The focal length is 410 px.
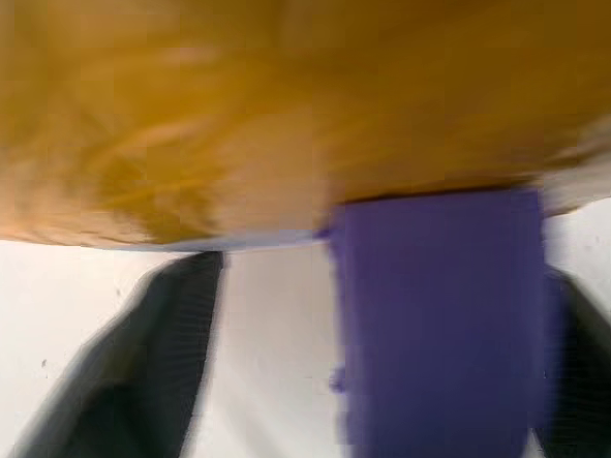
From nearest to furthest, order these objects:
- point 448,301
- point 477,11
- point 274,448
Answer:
point 477,11
point 448,301
point 274,448

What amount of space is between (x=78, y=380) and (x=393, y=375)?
0.157ft

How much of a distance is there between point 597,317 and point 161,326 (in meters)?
0.074

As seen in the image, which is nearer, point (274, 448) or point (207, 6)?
point (207, 6)

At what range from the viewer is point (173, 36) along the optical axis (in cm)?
2.7

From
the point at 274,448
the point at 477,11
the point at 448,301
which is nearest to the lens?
the point at 477,11

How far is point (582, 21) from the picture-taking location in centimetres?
2.6

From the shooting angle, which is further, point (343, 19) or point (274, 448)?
point (274, 448)

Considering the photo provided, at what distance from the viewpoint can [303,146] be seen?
0.139ft

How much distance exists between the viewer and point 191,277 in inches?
3.17

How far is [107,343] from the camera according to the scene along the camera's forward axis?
66 mm

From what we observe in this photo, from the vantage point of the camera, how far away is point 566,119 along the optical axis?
3.8cm

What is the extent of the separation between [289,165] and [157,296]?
0.041m

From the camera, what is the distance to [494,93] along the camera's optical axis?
0.109ft

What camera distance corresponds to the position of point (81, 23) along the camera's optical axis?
0.086 ft

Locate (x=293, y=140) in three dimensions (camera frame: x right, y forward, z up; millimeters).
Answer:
(-1, 41, 9)

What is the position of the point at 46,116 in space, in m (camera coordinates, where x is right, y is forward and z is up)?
(-0.024, 0.038, 0.010)

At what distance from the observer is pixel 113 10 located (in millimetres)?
25

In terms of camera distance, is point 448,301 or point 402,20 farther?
point 448,301

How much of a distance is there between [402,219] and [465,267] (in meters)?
0.011

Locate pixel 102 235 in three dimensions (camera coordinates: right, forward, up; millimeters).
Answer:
(-37, 76, -1)

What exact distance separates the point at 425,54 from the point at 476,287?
38 mm
